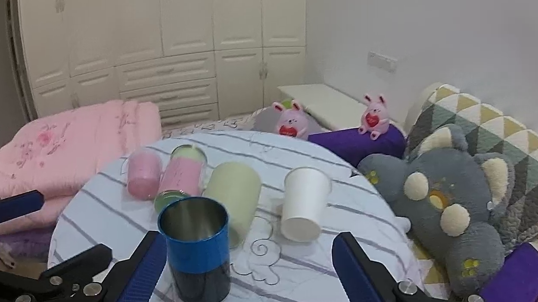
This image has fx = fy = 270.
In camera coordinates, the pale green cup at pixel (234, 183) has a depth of 35 cm.
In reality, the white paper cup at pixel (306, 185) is 5 cm wide.
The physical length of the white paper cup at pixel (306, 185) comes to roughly 10 cm.
